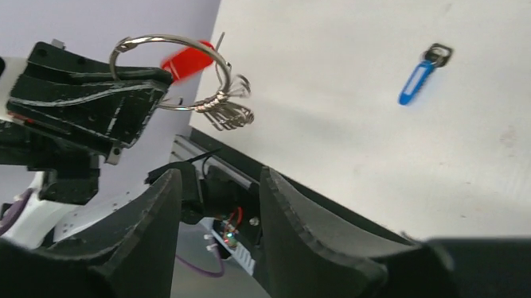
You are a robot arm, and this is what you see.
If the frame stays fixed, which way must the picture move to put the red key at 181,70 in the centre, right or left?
Right.
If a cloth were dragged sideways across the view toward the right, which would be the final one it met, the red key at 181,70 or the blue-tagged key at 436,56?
The blue-tagged key.
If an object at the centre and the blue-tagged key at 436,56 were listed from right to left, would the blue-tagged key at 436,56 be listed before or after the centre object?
Before.
